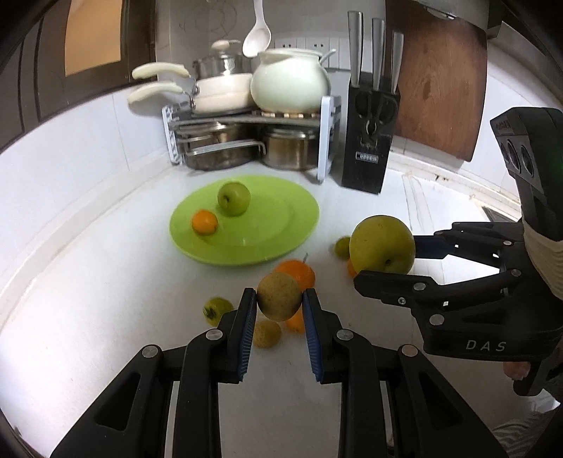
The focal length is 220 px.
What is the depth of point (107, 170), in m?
0.354
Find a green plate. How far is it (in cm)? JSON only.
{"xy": [303, 215], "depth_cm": 30.9}
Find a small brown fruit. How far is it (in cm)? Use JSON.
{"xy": [280, 296], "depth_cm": 11.4}
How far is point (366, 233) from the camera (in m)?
0.137
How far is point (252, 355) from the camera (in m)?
0.173
